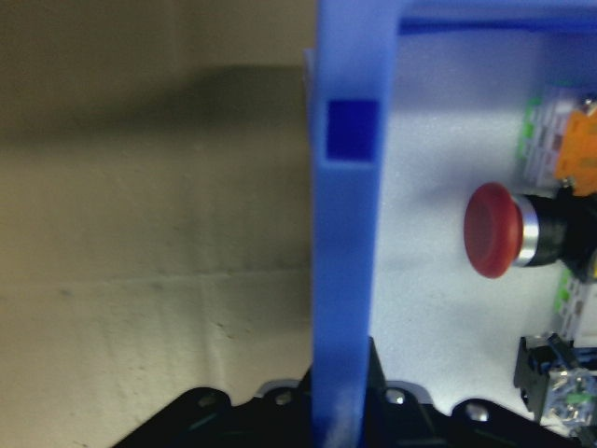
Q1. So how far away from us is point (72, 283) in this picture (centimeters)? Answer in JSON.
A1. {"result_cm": 28.3}

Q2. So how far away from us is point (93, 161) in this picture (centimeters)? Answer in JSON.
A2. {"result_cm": 25.4}

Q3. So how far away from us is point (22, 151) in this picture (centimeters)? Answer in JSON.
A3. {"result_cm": 24.6}

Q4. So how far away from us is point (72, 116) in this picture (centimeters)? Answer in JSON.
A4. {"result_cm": 24.2}

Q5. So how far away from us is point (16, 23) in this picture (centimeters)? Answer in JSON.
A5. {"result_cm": 22.0}

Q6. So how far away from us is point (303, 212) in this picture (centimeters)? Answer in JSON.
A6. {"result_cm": 28.5}

